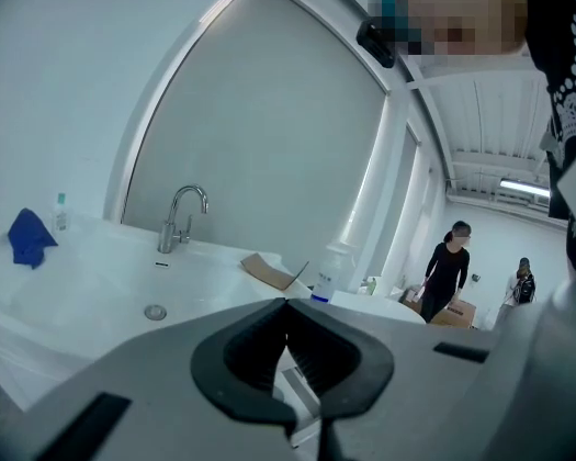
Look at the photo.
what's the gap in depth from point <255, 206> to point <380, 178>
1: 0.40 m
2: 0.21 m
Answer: 1
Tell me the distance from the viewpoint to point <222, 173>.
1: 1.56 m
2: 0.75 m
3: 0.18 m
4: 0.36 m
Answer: 2
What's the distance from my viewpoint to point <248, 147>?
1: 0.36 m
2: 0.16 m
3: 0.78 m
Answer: 3
